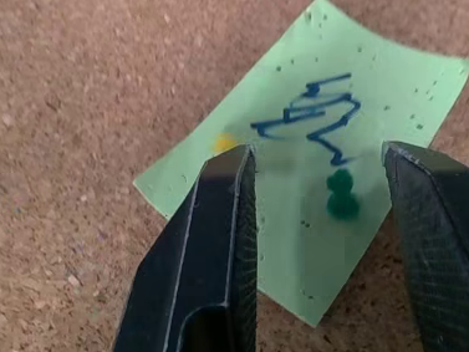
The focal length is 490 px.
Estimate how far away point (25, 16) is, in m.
0.157
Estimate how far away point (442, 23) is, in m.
0.152
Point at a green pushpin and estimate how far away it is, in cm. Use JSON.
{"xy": [340, 195], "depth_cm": 12.2}
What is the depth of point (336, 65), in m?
0.143
